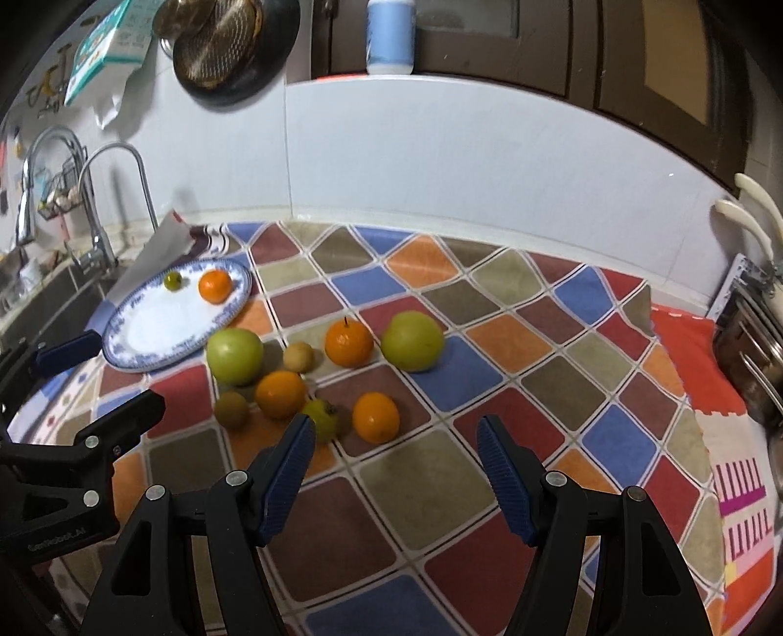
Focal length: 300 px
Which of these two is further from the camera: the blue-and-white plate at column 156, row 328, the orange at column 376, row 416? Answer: The blue-and-white plate
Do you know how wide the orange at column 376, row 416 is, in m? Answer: 0.032 m
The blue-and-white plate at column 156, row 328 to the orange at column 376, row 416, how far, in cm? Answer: 29.2 cm
